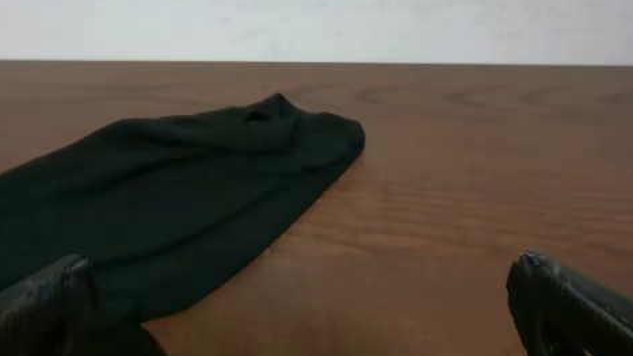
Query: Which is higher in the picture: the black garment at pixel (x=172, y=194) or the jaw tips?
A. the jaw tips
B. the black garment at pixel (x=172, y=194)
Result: B.
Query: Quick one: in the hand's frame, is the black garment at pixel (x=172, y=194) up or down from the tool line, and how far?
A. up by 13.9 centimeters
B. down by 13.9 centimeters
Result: B.
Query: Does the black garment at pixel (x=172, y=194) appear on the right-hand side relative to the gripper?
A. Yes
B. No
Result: B.
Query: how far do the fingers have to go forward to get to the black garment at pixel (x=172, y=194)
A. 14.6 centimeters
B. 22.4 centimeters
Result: B.
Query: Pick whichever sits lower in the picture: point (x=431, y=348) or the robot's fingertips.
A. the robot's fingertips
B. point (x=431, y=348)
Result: B.
